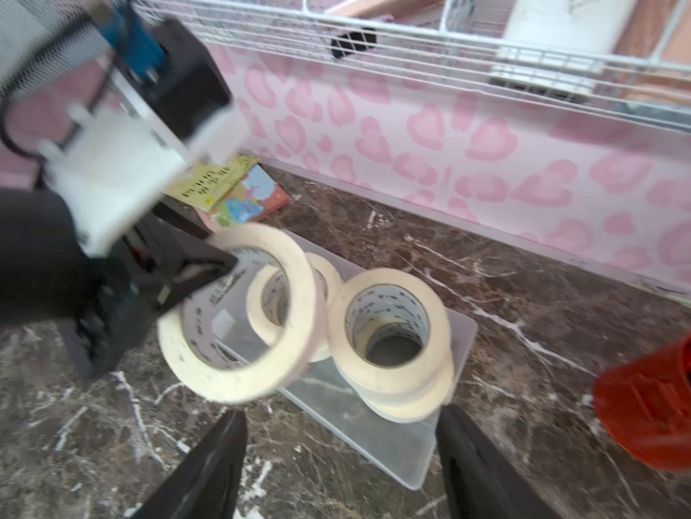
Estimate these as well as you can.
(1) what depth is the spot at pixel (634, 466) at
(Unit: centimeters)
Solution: Approx. 29.9cm
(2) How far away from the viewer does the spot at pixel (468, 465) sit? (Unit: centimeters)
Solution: Approx. 7.5cm
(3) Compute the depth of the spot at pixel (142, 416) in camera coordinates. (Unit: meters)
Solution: Approx. 0.355m
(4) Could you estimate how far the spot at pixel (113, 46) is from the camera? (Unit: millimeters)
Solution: Approx. 99mm
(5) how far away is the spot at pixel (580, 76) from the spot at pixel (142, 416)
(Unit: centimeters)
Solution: Approx. 52.4cm
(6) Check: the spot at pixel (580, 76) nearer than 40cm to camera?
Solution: Yes
